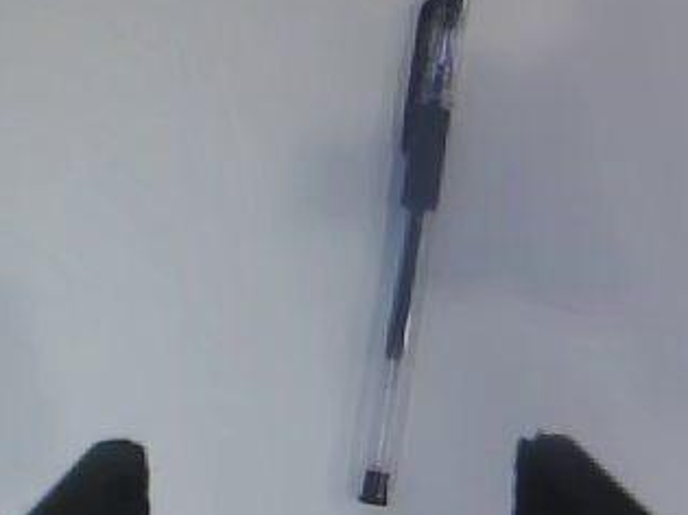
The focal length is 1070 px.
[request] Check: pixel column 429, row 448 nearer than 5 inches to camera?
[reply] No
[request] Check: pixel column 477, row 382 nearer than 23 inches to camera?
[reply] Yes
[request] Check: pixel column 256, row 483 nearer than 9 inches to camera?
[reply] No
